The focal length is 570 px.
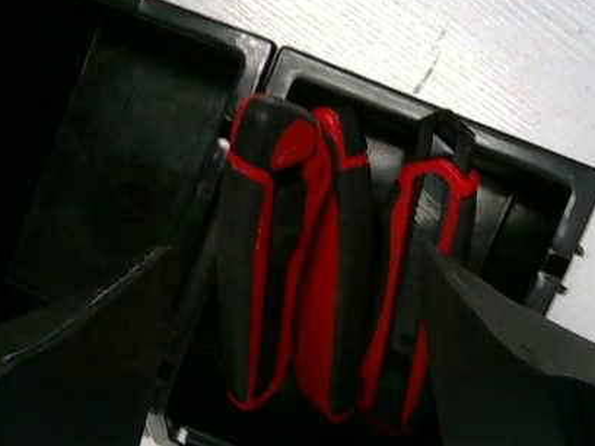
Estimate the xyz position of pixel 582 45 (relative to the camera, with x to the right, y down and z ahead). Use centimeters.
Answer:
(13.1, -8.1, 25.2)

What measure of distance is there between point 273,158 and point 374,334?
0.276ft

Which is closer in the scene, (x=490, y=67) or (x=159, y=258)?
(x=159, y=258)

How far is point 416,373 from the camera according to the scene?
21.5 cm

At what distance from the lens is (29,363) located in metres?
0.078

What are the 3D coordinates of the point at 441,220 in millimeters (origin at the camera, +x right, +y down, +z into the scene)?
(49, -1, 194)

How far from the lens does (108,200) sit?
11.49 inches

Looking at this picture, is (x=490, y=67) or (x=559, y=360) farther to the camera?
(x=490, y=67)

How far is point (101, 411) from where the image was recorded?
0.102m

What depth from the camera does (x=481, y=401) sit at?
91 mm

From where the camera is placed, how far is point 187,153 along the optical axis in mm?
284

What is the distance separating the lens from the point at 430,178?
190 mm

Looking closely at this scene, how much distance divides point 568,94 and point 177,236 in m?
0.185

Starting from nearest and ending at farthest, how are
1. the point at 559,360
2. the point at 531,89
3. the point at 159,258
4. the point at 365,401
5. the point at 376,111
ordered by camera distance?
the point at 559,360, the point at 159,258, the point at 376,111, the point at 365,401, the point at 531,89

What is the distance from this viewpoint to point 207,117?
0.281 metres

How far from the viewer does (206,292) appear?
20.5 centimetres

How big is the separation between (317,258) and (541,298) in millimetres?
77

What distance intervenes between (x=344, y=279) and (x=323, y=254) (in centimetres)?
1.2

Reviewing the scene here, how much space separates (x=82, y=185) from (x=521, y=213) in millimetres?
214

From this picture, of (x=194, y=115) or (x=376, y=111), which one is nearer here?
(x=376, y=111)

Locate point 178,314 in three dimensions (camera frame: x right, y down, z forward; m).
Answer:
(-0.042, 0.032, 0.207)

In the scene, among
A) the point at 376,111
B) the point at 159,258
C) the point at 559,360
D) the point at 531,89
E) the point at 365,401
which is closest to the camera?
the point at 559,360

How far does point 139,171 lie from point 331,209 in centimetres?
13.2
